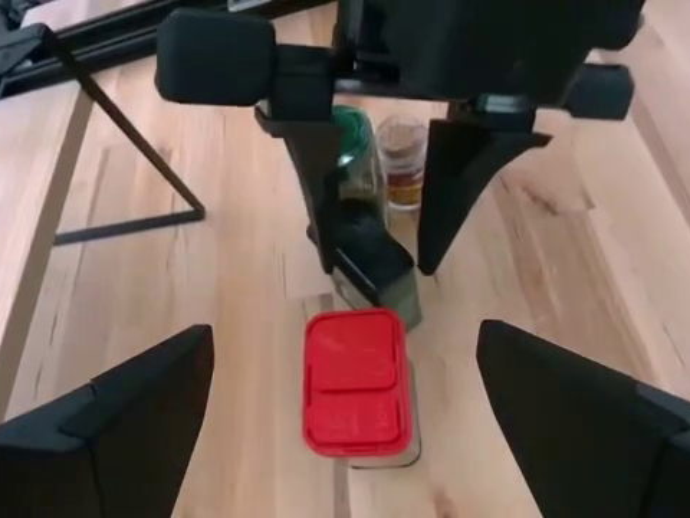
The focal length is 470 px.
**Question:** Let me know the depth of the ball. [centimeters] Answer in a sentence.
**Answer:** I can't answer that: there isn't a ball in the photo.

**Question:** Let me know whether the red tin is farther from the camera than 40 cm.
**Answer:** no

**Question:** Where in the image can you see a dark tin?
**Answer:** x=370, y=265

